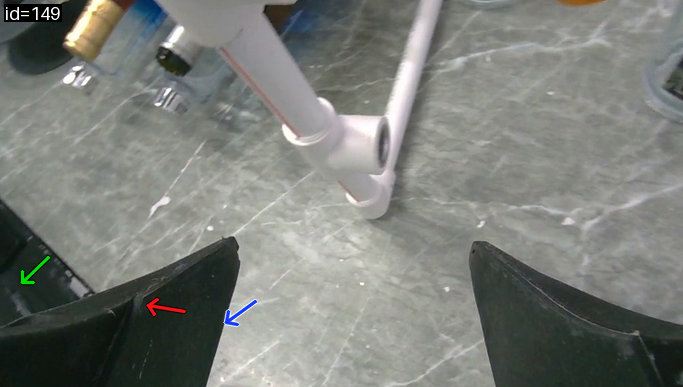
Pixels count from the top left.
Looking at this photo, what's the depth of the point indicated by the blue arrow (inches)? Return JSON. {"answer_in": 15.9}
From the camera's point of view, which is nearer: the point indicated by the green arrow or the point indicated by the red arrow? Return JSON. {"answer": "point indicated by the red arrow"}
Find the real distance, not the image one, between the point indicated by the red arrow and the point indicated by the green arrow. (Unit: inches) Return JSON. {"answer_in": 21.5}
